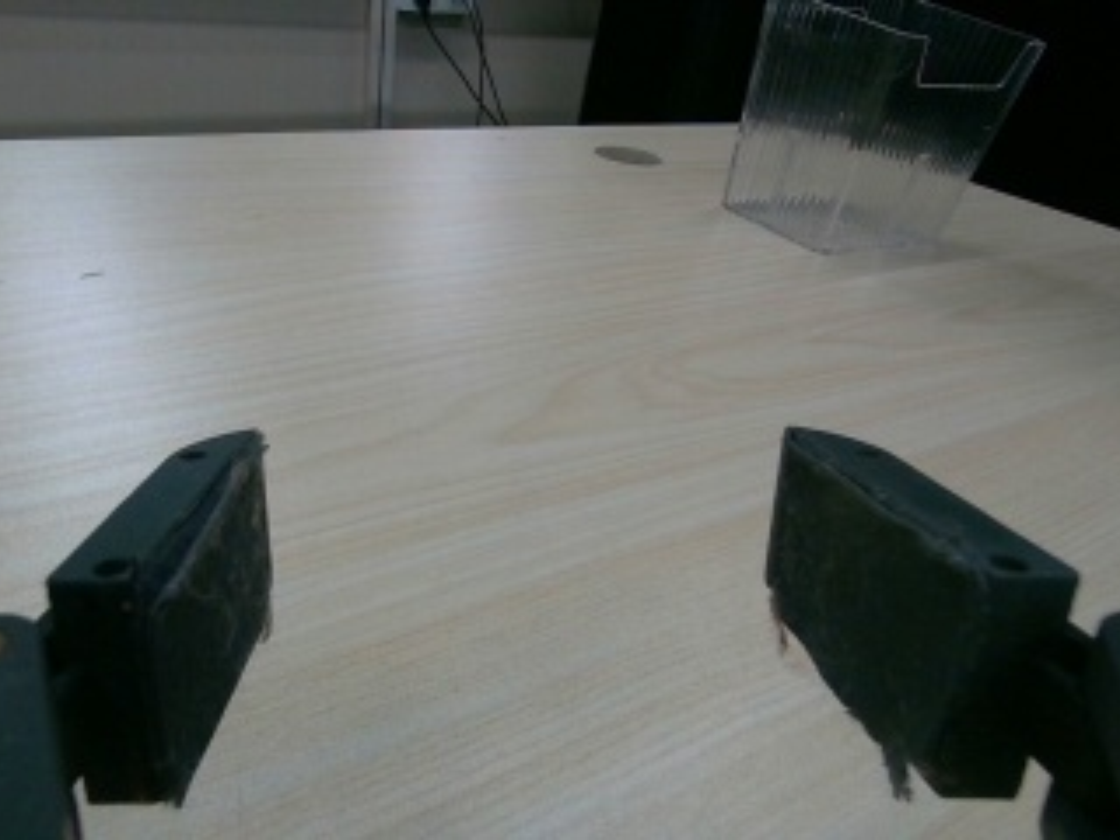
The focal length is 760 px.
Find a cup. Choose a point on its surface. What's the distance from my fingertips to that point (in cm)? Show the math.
Where the fingertips would meet: pixel (527, 470), depth ≈ 11.4 cm
Cup: pixel (876, 117), depth ≈ 36.7 cm
Ahead = object depth − fingertip depth = 36.7 − 11.4 = 25.3 cm
Right of the fingertips ≈ 19.2 cm
Down from the fingertips ≈ -15.5 cm
Straight-line distance = √(ahead² + right² + down²) = √(25.3² + 19.2² + (-15.5)²) = 35.3 cm
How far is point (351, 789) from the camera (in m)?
0.132
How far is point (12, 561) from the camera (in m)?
0.165
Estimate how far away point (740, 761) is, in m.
0.147
